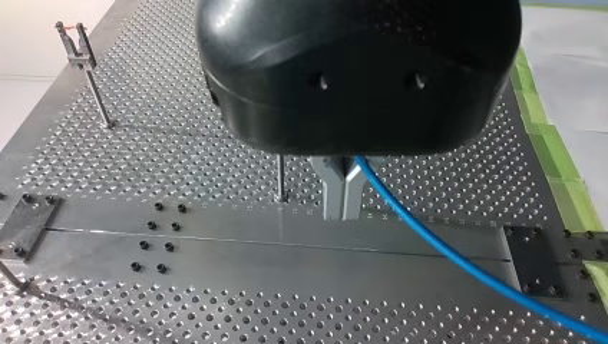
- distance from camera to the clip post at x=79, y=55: 58 cm
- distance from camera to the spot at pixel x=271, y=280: 51 cm
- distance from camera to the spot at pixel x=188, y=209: 57 cm
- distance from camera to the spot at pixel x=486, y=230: 57 cm
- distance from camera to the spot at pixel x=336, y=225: 56 cm
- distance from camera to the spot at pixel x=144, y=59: 80 cm
